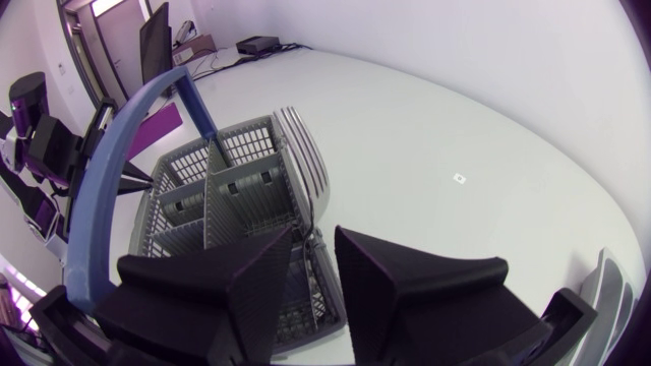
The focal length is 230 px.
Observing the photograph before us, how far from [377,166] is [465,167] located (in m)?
0.141

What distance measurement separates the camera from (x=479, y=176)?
0.286 m

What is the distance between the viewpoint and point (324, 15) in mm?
668

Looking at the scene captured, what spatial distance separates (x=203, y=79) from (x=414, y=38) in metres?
0.781

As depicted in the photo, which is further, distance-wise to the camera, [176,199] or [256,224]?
[256,224]

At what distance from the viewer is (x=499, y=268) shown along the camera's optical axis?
0.123 feet

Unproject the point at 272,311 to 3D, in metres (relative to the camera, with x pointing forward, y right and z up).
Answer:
(0.071, -0.016, -0.050)

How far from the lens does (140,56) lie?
933 mm

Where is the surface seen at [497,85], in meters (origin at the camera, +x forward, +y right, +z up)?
(0.371, 0.404, 0.190)

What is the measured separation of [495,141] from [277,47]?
88.1 centimetres

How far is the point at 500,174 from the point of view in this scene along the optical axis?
0.280m

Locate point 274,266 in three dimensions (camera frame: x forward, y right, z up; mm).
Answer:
(75, -15, -33)

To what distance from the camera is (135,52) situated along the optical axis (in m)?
2.095

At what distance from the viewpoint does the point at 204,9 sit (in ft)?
4.994

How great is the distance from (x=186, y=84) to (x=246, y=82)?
1.714ft

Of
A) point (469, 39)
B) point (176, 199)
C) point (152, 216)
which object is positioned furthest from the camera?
point (469, 39)

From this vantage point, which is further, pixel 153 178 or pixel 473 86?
pixel 473 86

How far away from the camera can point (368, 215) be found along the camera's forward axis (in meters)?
0.278

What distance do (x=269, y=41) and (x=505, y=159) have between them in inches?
37.10

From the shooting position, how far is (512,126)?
351mm

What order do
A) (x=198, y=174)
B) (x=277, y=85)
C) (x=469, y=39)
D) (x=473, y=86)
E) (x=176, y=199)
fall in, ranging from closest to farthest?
(x=176, y=199), (x=198, y=174), (x=469, y=39), (x=473, y=86), (x=277, y=85)

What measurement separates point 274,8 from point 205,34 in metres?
1.538

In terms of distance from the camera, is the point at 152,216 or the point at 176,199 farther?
the point at 176,199
